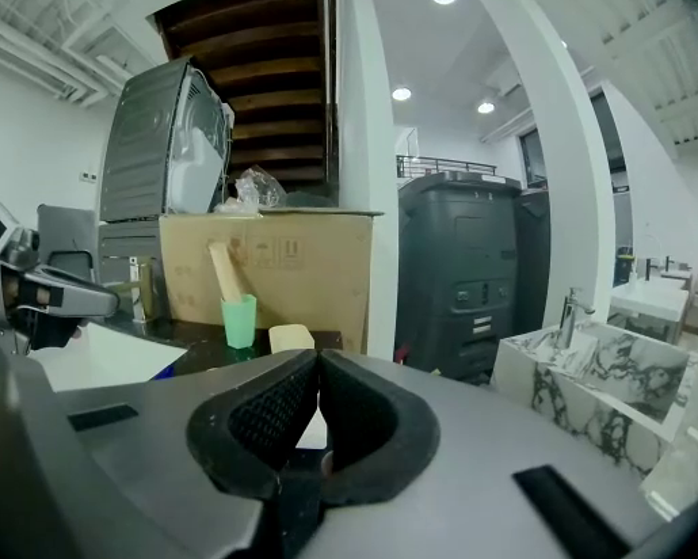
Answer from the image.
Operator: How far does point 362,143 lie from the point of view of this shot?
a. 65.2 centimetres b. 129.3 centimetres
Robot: a.
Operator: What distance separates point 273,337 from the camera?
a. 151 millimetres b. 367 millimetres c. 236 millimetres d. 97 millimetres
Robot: b.
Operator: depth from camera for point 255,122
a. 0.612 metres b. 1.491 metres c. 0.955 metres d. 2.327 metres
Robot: b.
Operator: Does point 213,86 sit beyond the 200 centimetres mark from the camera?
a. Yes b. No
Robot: b.
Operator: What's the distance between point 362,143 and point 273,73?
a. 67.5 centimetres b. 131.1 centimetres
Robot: b.
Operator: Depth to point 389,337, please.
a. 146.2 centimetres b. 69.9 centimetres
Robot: b.
